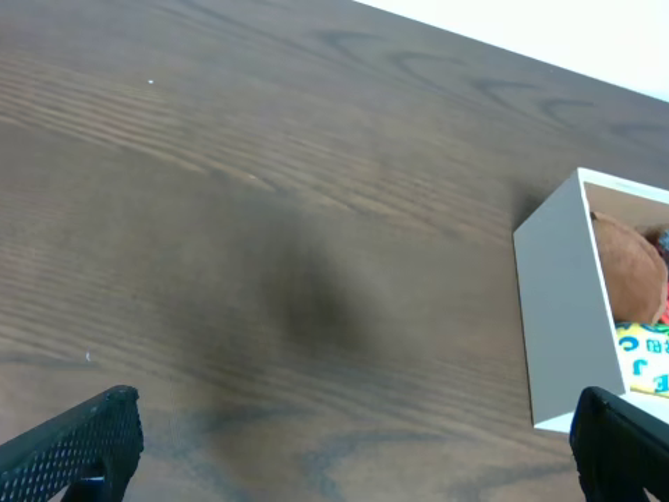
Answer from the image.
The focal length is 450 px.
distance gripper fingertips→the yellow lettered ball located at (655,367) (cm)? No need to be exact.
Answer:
30 cm.
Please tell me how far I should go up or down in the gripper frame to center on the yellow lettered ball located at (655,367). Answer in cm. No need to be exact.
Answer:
13 cm down.
